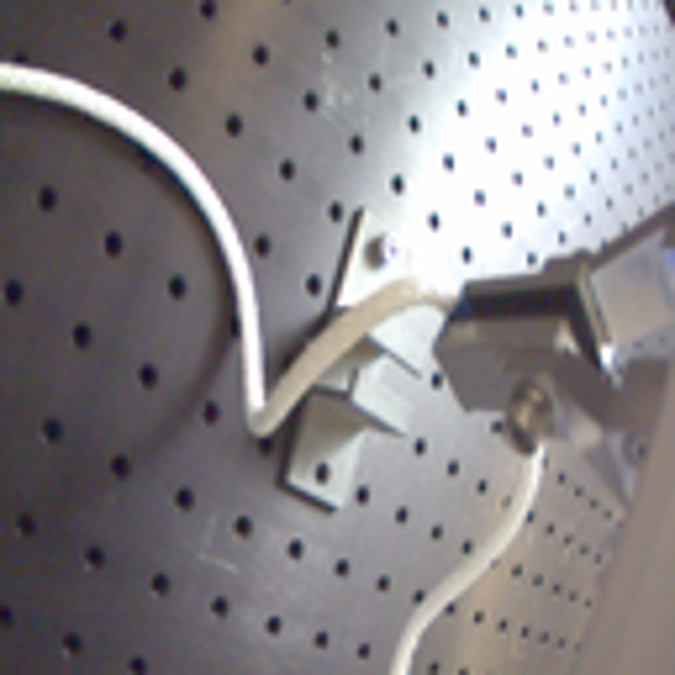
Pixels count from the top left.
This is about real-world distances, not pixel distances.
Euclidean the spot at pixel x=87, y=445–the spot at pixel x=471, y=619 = 0.206 m.
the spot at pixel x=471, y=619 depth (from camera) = 0.276 m.
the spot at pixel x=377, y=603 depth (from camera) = 0.236 m.
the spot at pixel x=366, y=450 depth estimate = 0.231 m.
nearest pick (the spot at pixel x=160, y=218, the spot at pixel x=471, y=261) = The spot at pixel x=160, y=218.
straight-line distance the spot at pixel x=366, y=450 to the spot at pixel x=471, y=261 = 0.091 m.
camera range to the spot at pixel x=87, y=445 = 0.164 m.
